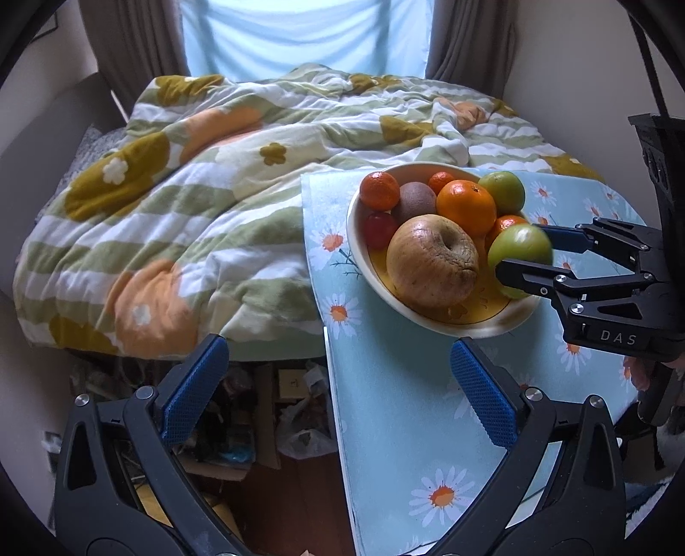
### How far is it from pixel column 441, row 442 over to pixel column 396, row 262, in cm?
14.2 centimetres.

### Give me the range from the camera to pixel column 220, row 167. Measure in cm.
53.8 centimetres.

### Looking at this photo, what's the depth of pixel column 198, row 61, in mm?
920 millimetres.

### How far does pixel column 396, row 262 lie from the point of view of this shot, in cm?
17.8 centimetres.

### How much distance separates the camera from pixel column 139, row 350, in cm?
40.8 centimetres.

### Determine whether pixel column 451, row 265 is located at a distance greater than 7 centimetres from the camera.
Yes.

